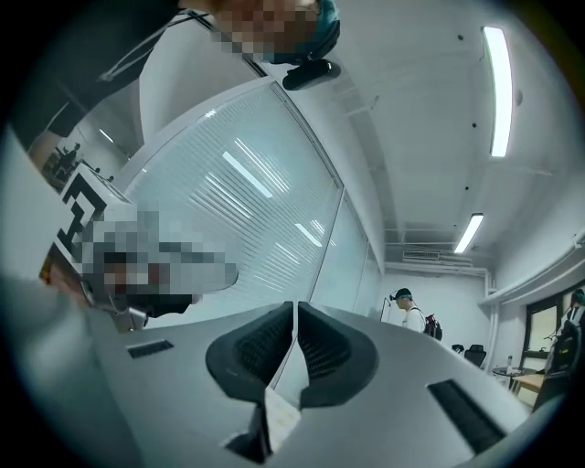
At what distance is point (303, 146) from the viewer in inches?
35.76

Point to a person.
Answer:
[409, 309]

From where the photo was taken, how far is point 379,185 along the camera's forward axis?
2273 mm

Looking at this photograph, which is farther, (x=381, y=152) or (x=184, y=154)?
(x=381, y=152)

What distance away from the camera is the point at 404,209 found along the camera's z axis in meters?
2.40

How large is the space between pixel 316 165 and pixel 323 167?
0.10 m

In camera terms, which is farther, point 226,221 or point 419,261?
point 419,261

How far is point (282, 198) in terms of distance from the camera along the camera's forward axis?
2.499 ft

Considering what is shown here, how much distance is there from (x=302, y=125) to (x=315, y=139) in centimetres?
15.8

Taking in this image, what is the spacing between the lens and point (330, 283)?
3.736 ft

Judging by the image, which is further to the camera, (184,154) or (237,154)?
(237,154)

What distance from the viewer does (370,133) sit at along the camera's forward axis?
5.228 feet

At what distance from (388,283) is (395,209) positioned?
2.17 meters

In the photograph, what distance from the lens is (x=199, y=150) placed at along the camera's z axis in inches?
17.17

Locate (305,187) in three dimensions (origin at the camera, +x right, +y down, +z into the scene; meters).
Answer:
(0.084, -0.315, 0.912)

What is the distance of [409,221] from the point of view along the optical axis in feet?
8.46

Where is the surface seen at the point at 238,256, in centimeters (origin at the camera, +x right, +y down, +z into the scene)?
(-24.0, 9.7, 57.3)

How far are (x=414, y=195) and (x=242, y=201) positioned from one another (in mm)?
2905
